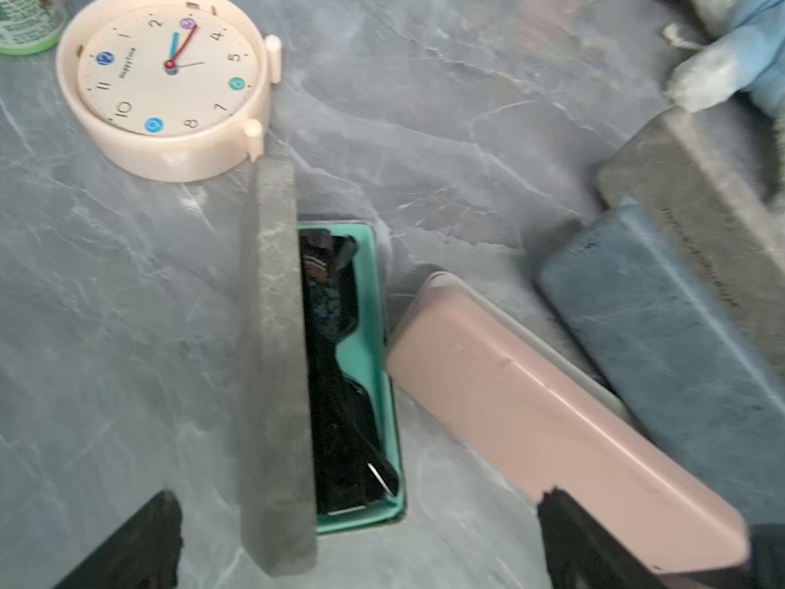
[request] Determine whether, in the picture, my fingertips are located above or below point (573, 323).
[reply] below
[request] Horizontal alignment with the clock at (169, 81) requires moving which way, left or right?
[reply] left
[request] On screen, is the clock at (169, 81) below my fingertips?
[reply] no
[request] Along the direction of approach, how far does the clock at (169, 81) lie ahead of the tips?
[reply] 0.219 m
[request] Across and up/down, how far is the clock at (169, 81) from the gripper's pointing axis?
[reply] left: 0.127 m, then up: 0.078 m
